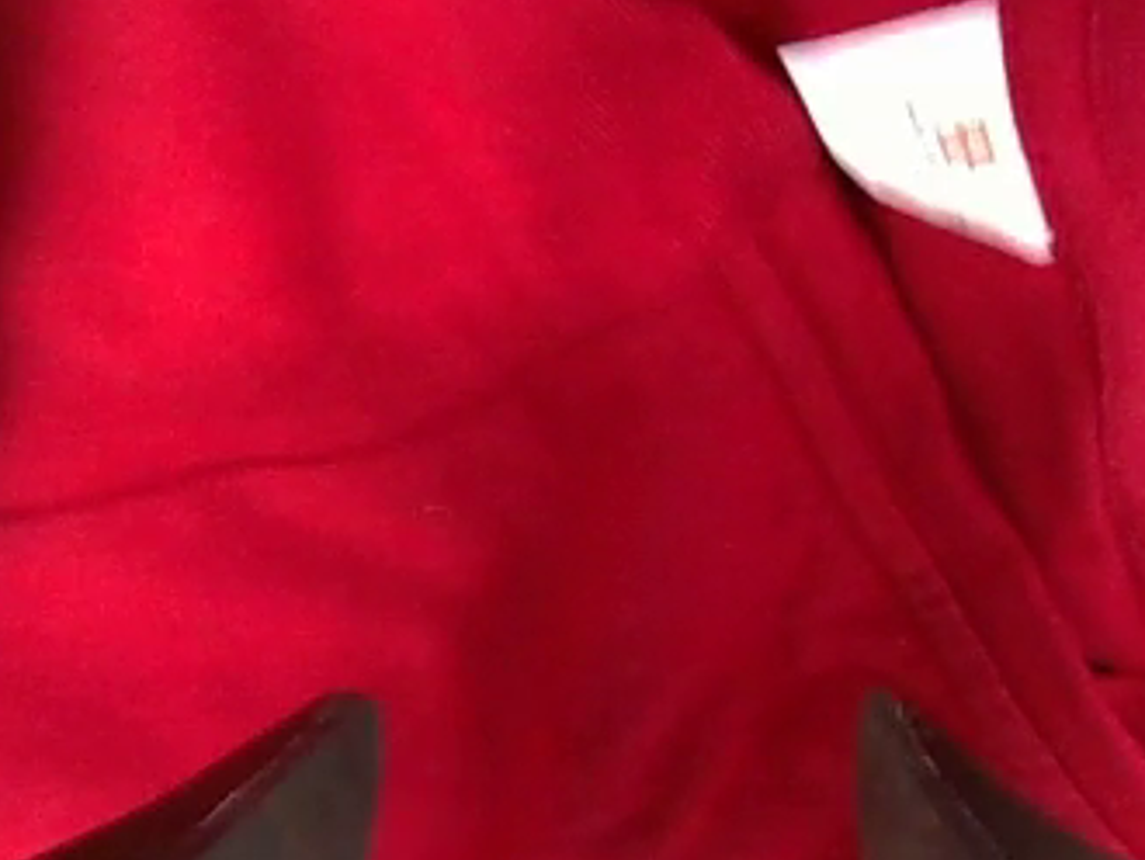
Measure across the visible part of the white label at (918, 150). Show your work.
Real size ≈ 1.9 cm
Edge pixels: (843, 168), (1016, 128)
Apparent size = √((1016 - 843)² + (168 - 128)²) = 178 px
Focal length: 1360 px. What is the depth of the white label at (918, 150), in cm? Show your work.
Distance from the camera = focal length × real size / apparent size = 1360 × 1.9 / 178 = 14.5 cm
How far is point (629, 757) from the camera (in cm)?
18.4
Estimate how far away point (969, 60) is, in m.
0.142
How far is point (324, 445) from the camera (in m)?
0.165
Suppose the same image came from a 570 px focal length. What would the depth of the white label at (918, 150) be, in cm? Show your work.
Distance from the camera = focal length × real size / apparent size = 570 × 1.9 / 178 = 6.1 cm
